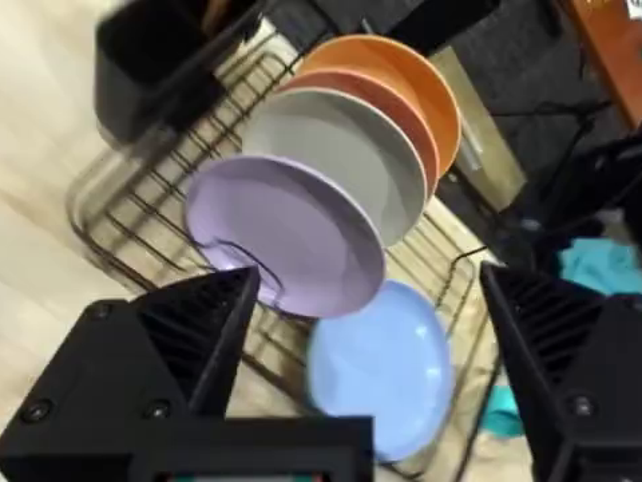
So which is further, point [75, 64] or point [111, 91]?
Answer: Point [75, 64]
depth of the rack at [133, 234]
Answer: 43.4cm
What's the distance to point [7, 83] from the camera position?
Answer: 41.0cm
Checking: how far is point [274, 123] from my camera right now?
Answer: 44.0cm
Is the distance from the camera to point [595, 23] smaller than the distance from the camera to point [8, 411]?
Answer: No
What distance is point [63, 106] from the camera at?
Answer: 42.8cm
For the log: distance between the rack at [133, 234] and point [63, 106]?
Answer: 12.1cm
